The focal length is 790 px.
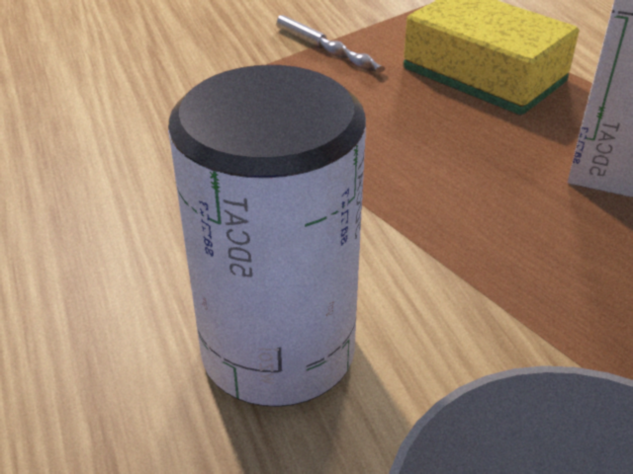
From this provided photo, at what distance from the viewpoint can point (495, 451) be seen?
11.26 inches

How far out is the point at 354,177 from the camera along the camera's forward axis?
0.261 metres

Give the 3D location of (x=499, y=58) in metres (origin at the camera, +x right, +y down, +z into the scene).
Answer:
(0.110, -0.107, 0.473)

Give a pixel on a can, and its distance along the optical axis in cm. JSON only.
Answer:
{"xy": [271, 227], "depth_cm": 25.3}

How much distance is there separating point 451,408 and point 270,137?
0.113m

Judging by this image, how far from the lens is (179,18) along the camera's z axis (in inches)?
23.16

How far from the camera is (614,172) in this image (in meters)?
0.417

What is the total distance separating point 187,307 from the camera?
0.361 meters

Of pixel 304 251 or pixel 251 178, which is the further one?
pixel 304 251

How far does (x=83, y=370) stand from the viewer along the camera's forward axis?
1.093ft

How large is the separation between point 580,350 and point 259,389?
0.462 ft

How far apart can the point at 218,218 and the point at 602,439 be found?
161mm

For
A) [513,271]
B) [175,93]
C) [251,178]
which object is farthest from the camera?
[175,93]

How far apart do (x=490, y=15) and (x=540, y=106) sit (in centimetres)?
6.8

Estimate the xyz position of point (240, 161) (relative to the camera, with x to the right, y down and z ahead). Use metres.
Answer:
(-0.023, -0.023, 0.240)

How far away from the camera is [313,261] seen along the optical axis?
268 millimetres

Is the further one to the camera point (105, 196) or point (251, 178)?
point (105, 196)

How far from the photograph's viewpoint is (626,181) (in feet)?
1.371
